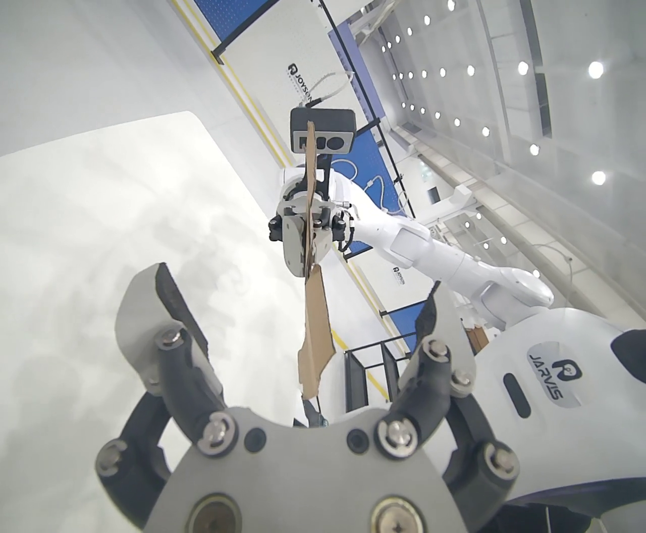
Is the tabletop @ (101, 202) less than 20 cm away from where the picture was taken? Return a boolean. False
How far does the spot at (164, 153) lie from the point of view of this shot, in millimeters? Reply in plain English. The distance between the lens and the spot at (164, 153) is 439 mm.
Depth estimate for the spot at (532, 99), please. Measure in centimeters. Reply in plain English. The spot at (532, 99) has a depth from the camera of 330.9 cm.
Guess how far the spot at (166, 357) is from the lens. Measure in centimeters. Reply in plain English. The distance from the camera to the spot at (166, 357) is 6.8 cm.
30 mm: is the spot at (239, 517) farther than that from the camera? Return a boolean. True
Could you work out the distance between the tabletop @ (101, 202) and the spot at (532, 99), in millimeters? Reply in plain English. Taking depth into account, the tabletop @ (101, 202) and the spot at (532, 99) are 5347 mm apart.
